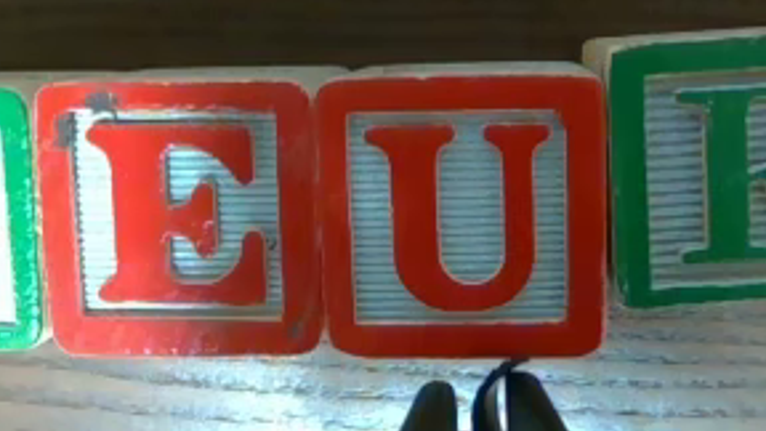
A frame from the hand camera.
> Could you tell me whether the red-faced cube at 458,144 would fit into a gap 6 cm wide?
Yes
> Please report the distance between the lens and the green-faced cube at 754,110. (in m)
I'd estimate 0.088 m.
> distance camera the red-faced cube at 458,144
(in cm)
8.9 cm, roughly.
